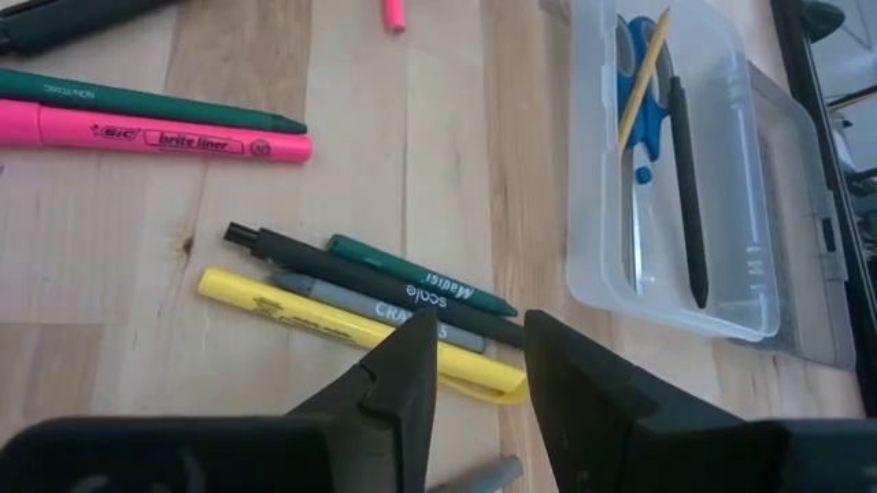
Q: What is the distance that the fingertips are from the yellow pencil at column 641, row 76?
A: 9 in
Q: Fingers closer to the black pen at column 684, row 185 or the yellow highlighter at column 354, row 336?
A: The yellow highlighter
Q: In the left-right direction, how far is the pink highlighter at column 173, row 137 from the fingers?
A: Left by 4 in
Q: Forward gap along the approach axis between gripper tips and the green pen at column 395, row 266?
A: 2 in
